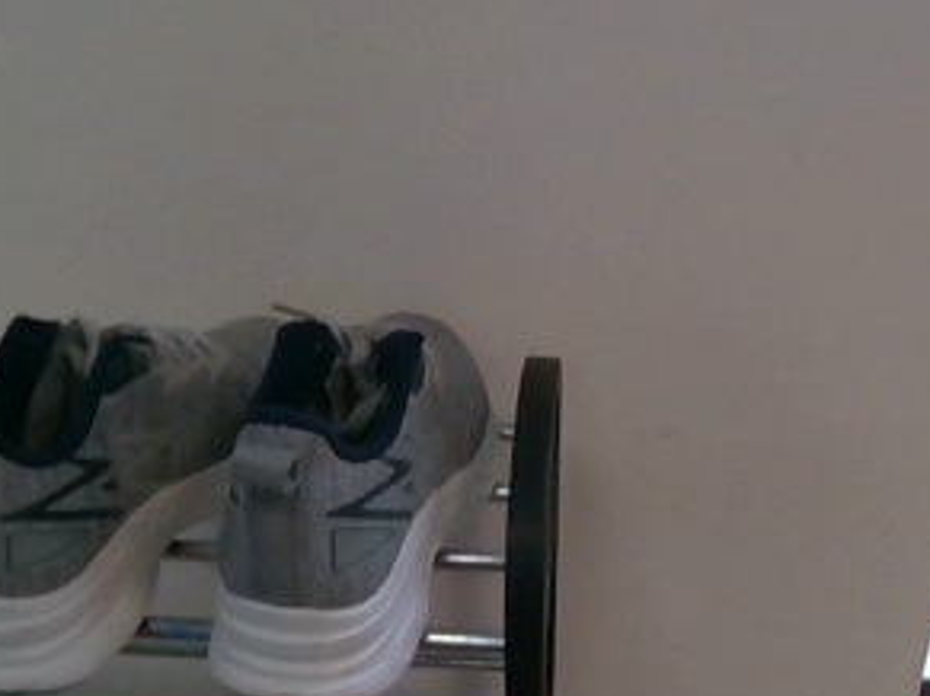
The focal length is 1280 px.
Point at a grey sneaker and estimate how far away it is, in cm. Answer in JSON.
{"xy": [333, 541], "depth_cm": 44.6}
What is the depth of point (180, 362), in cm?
48.1
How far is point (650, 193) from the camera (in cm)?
54.5
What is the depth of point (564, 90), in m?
0.523
